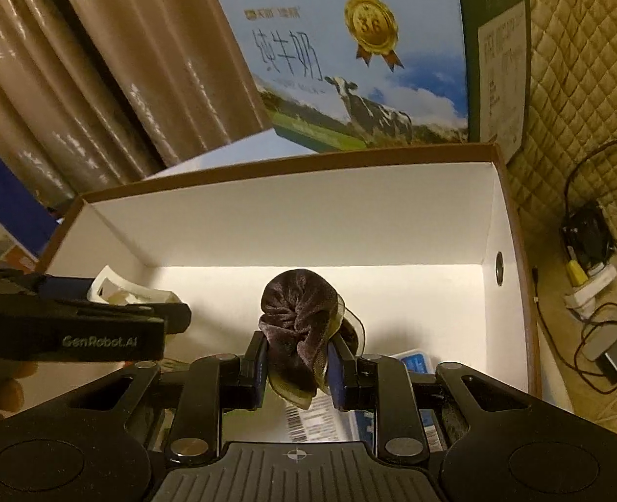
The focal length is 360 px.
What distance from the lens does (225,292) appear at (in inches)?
12.79

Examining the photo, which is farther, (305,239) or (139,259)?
(139,259)

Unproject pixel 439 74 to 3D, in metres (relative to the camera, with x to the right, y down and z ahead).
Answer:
(0.085, -0.113, 0.206)

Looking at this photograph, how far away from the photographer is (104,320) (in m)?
0.132

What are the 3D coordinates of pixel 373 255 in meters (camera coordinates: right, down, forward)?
(0.051, 0.003, 0.282)

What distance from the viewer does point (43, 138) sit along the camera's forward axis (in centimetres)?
124.6

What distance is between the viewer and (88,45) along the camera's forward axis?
40.42 inches

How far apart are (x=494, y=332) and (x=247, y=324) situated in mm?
192

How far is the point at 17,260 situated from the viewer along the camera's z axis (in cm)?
29.6

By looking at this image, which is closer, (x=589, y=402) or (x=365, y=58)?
(x=365, y=58)

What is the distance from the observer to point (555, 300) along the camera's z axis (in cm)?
52.5

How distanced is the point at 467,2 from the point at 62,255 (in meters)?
0.358

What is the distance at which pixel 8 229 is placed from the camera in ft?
0.896

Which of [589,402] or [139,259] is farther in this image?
[589,402]

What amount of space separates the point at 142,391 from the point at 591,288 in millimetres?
638

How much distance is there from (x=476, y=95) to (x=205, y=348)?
283mm

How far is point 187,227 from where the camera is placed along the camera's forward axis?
0.980 ft
